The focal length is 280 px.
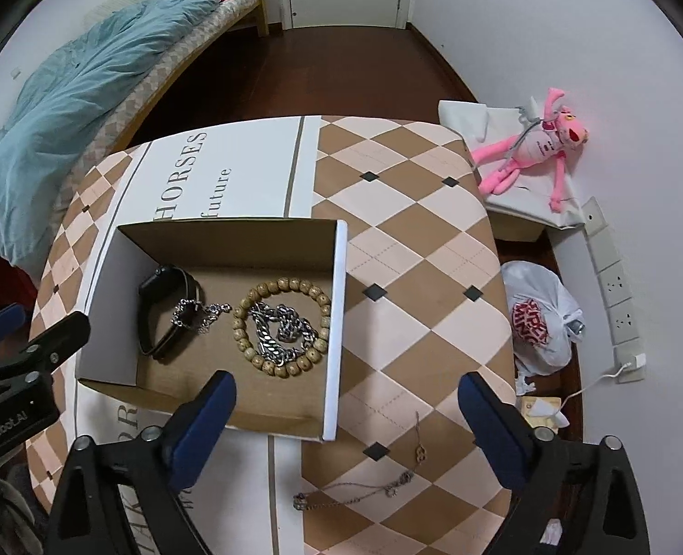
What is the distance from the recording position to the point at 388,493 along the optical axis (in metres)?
0.157

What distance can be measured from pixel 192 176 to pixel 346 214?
18.4 centimetres

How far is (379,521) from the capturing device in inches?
5.80

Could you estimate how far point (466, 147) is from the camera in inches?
11.88

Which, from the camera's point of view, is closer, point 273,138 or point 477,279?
point 477,279

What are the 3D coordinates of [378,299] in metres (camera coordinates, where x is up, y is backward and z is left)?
(-0.017, -0.216, -0.028)

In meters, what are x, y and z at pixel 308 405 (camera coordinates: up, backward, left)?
(-0.090, -0.183, 0.023)

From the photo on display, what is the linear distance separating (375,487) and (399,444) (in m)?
0.037

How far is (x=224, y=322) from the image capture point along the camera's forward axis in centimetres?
20.6

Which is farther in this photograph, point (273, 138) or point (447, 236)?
point (273, 138)

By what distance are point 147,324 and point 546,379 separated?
33.01 inches

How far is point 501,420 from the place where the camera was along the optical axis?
69 mm

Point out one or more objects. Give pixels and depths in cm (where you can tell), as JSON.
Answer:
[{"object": "thin silver chain necklace", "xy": [355, 490]}, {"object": "open cardboard box", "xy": [335, 332], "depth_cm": 13.5}, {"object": "chequered tablecloth", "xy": [417, 258], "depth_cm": 23.0}]

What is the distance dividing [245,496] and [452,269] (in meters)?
0.248

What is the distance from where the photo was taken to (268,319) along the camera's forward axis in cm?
20.6

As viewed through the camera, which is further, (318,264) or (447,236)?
(447,236)

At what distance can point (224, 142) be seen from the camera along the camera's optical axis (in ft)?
0.958

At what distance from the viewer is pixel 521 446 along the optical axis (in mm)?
57
